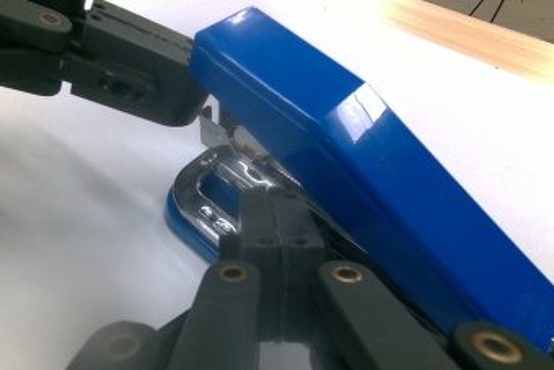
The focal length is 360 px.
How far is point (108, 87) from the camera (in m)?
0.100
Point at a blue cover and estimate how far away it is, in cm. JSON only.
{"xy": [308, 110], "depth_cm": 8.3}
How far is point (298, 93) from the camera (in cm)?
8.5
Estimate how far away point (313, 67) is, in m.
0.080
